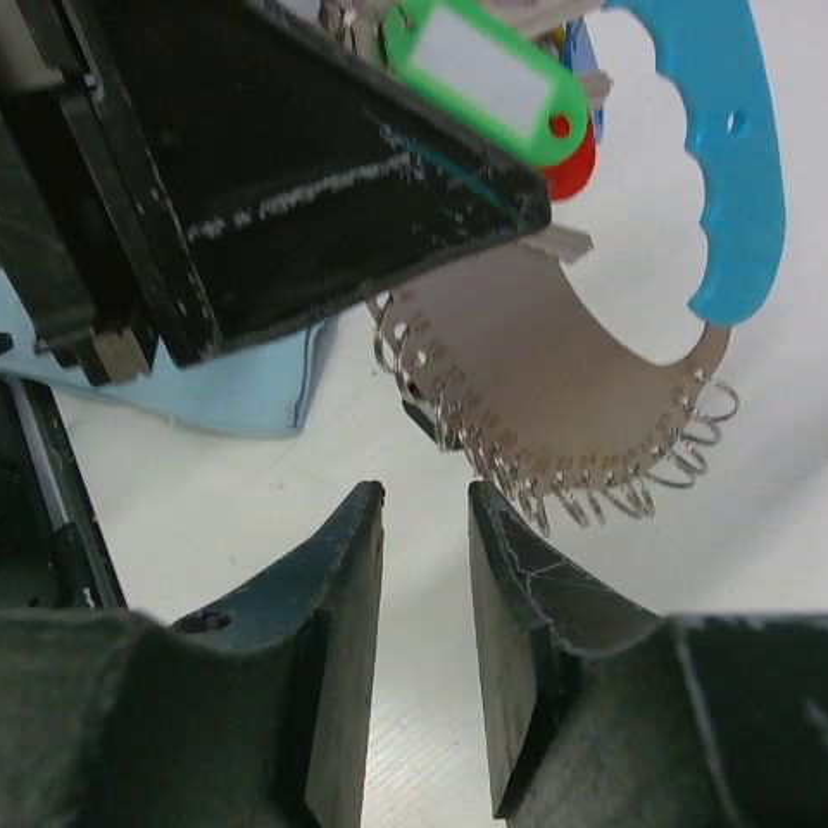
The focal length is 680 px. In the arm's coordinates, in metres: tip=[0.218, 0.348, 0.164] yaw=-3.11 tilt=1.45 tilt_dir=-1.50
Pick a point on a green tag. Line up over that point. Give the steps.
Green tag: pixel (490, 78)
Going straight down, the gripper lands at: (533, 646)
Error right in the image ≈ 0.029 m (as if seen from straight overhead; perspective puts the point's pixel left of the landing spot)
Error up in the image ≈ 0.067 m
Image right, in the arm's axes = (cos(yaw), sin(yaw)) = (cos(-3.11), sin(-3.11)) = (-1.000, -0.032)
Image up, in the arm's axes = (-sin(yaw), cos(yaw)) = (0.032, -1.000)
Move = error right · image right + error up · image up = 0.029 · (-1.000, -0.032) + 0.067 · (0.032, -1.000) = (-0.027, -0.068) m
Goal = tip + move = (0.218, 0.348) + (-0.027, -0.068) = (0.191, 0.280) m
Length of the move = √((-0.027)² + (-0.068)²) = 0.073 m
Lined up already (within 0.02 m)? 0.073 ≥ 0.02, so no
